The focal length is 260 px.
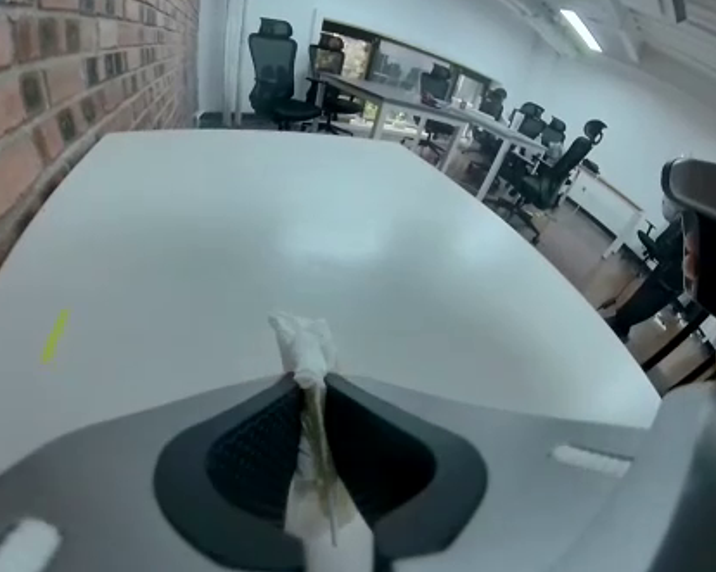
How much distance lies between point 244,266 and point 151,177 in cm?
18.8

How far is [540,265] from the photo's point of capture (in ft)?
1.05

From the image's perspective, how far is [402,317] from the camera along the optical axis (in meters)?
0.20

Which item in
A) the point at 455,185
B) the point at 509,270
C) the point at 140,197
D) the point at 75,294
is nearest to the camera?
the point at 75,294

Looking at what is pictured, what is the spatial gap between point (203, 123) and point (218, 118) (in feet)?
0.93

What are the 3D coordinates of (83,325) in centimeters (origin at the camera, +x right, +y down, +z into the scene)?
(-16.5, 3.3, 10.7)

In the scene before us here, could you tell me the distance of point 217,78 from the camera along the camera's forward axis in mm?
2038

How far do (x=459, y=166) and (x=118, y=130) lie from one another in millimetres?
3819

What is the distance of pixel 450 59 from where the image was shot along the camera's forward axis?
2.98m

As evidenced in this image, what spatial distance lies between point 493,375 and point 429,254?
0.416ft

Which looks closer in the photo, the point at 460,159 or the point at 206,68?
the point at 206,68

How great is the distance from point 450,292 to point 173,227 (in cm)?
25.0

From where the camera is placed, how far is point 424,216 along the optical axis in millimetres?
315

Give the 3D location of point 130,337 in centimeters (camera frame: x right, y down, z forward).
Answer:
(-13.1, 3.6, 11.7)

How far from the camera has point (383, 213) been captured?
0.955 feet

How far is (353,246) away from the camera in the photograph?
0.23 m

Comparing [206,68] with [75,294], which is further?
[206,68]

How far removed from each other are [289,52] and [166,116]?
1755 mm

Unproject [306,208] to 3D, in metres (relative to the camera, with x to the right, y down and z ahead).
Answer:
(-0.052, -0.081, 0.257)

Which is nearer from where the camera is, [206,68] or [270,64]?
[270,64]

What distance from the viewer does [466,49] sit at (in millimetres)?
2890

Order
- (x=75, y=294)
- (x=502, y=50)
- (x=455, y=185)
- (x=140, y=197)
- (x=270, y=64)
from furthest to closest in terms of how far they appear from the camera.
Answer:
1. (x=502, y=50)
2. (x=270, y=64)
3. (x=455, y=185)
4. (x=140, y=197)
5. (x=75, y=294)

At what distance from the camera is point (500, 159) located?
6.779ft
